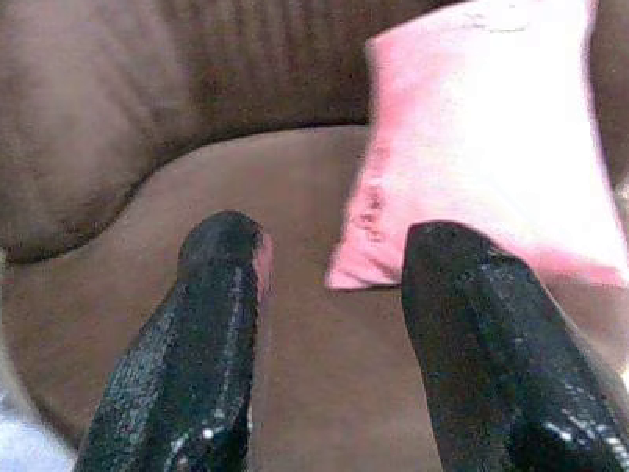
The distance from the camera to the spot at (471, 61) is 66.7cm.
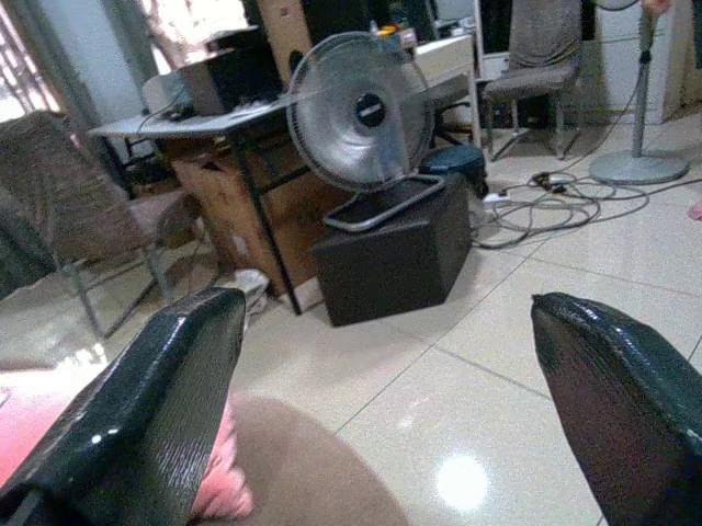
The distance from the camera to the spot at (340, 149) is 124.4cm.
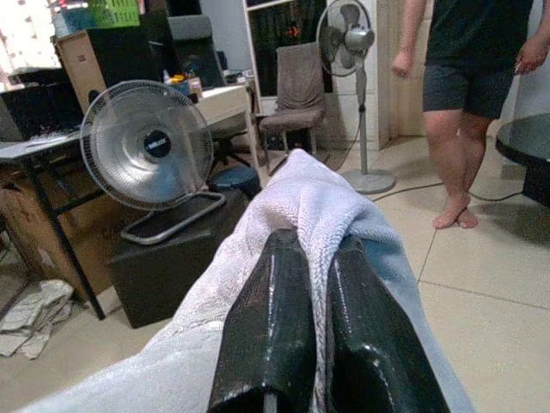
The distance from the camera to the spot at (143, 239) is 115.5cm.
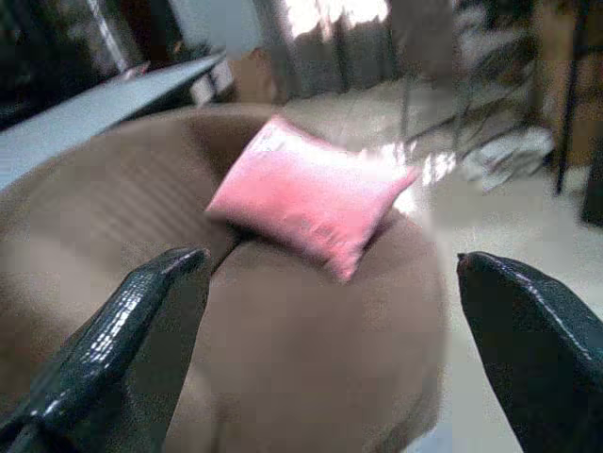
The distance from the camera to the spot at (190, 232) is 86.2cm.
